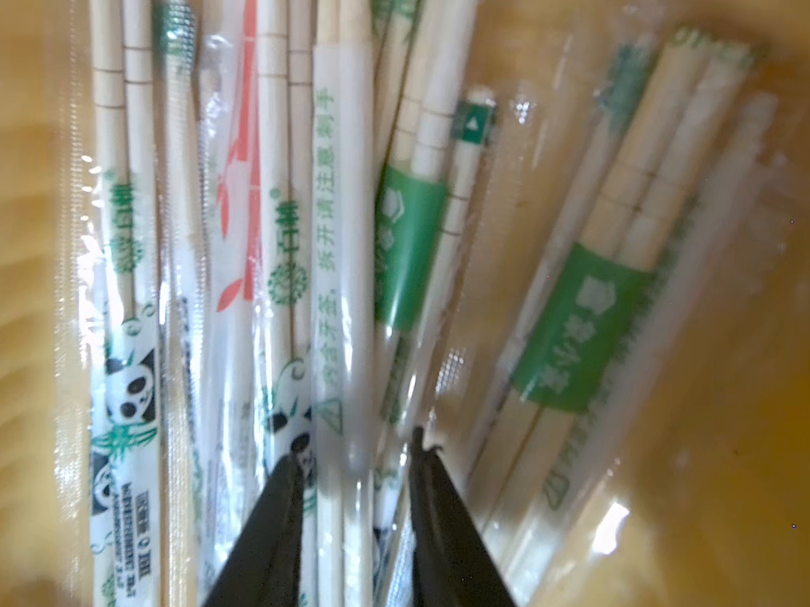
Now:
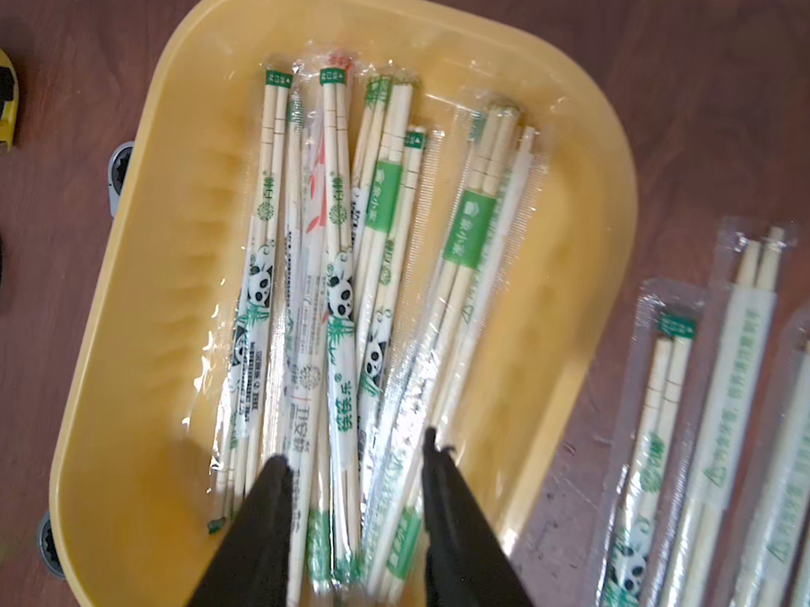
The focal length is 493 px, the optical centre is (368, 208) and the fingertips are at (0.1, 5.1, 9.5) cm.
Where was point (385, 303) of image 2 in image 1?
[388, 455]
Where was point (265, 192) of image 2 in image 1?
[116, 216]
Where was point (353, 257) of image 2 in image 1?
[317, 368]
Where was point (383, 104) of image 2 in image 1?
[408, 23]
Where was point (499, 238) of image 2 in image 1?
[649, 349]
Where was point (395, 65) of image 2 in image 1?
out of view
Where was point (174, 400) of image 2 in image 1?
[7, 538]
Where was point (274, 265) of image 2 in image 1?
[158, 348]
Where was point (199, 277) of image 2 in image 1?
[10, 359]
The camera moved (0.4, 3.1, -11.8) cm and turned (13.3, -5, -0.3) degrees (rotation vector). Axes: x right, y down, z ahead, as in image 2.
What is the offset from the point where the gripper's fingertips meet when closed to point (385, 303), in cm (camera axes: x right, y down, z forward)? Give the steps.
Same point in image 1: (388, 455)
Lens distortion: small
Corrected for the turn = (388, 455) rotated by (-13.3, 5, 0.3) degrees = (437, 624)
Shift in y = 624 - 303 = 321 px
Pixels from centre = 624 - 208 = 416 px
Depth = (focal length * move down - pixels from centre * move ahead) / shift = (493 * 3.1 - 416 * (-11.8)) / 321 = (1528.3 - (-4908.8)) / 321 = 6437.1 / 321 = 20.1 cm
Right of the camera ≈ 0.7 cm
Down from the camera ≈ 3.6 cm
Offset = (right, down, depth) - fingertips = (0.7, 3.6, 20.1) - (0.1, 5.1, 9.5) = (0.6, -1.5, 10.6) cm
Between the fingers? no
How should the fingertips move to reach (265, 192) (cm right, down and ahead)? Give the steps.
Same point in image 1: (116, 216)
Lens distortion: small
Corrected for the turn = (116, 216) rotated by (-13.3, 5, 0.3) degrees = (161, 329)
Shift in y = 329 - 192 = 137 px
Pixels from centre = 329 - 208 = 121 px
Depth = (focal length * move down - pixels from centre * move ahead) / shift = (493 * 3.1 - 121 * (-11.8)) / 137 = (1528.3 - (-1427.8)) / 137 = 2956.1 / 137 = 21.6 cm
Right of the camera = (x - centre x) * depth / focal length = (265 - 368) * 21.6 / 493 = -4.5 cm
Down from the camera = (y - centre y) * depth / focal length = (192 - 208) * 21.6 / 493 = -0.7 cm
Offset = (right, down, depth) - fingertips = (-4.5, -0.7, 21.6) - (0.1, 5.1, 9.5) = (-4.6, -5.8, 12.1) cm
Between the fingers? no
